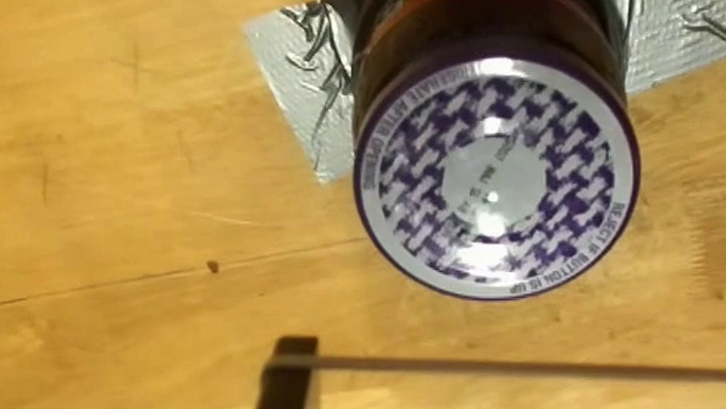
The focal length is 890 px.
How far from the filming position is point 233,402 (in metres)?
0.423

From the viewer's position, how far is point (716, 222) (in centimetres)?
35.6

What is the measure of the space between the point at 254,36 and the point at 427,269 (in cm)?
15.0

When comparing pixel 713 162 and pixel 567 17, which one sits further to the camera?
pixel 713 162

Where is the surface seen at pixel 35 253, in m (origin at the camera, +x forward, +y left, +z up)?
(0.391, 0.141, -0.021)

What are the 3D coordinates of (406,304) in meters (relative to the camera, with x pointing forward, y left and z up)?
(0.388, -0.019, -0.044)

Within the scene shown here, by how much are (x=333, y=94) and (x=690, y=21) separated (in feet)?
0.433

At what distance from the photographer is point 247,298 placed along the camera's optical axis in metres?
0.393

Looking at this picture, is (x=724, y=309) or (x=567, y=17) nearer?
(x=567, y=17)

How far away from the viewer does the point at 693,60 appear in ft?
1.064

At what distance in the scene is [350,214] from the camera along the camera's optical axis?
1.209 feet

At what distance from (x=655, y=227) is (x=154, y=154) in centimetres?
20.4

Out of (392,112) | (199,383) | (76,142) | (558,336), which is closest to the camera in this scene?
(392,112)

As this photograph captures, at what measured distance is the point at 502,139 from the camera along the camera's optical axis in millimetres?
201

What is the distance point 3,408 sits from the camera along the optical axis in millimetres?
437

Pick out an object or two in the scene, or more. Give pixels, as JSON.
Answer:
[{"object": "elastic", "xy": [547, 368]}]

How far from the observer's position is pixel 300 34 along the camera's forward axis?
1.090ft

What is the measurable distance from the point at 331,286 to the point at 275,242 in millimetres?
31
